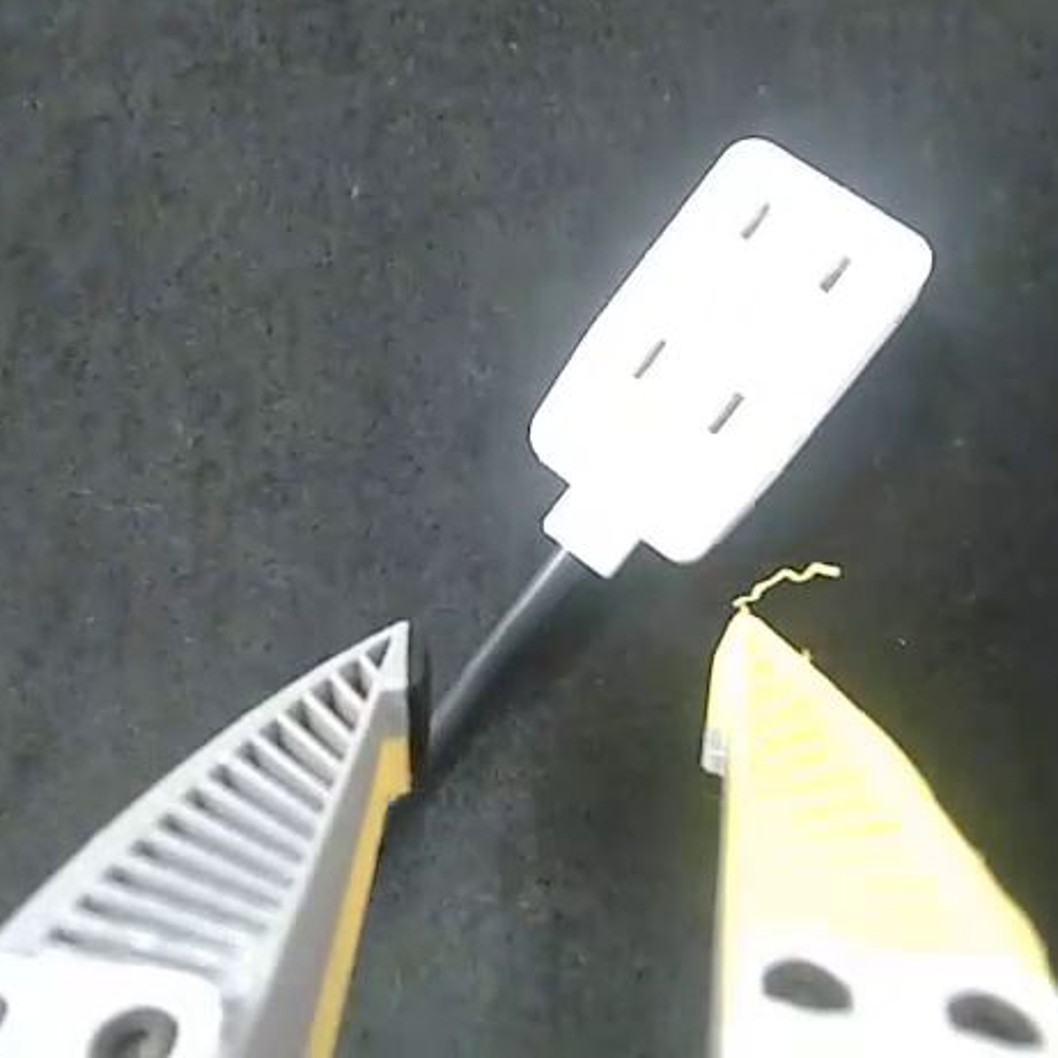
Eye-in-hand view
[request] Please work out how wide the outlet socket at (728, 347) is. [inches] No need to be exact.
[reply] ~1 inch
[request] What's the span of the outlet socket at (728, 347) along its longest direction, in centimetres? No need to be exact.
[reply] ~6 centimetres
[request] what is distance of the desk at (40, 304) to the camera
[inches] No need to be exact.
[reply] ~7 inches
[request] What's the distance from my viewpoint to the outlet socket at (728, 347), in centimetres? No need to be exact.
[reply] ~13 centimetres
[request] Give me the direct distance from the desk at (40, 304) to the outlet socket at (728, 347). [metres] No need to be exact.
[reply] ~0.11 metres
